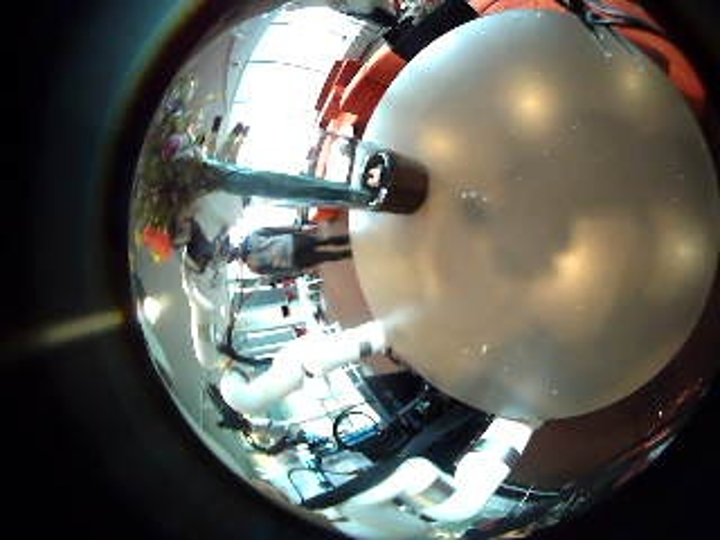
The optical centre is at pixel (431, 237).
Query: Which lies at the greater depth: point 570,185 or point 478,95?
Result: point 478,95
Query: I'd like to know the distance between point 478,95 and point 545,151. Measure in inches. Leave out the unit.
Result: 6.3
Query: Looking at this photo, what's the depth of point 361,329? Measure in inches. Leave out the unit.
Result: 17.5
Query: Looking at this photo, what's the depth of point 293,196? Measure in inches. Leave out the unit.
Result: 6.8
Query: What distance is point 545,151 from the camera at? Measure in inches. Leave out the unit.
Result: 6.9
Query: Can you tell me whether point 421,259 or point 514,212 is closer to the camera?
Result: point 514,212
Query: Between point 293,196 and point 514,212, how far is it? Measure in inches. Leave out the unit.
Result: 11.3
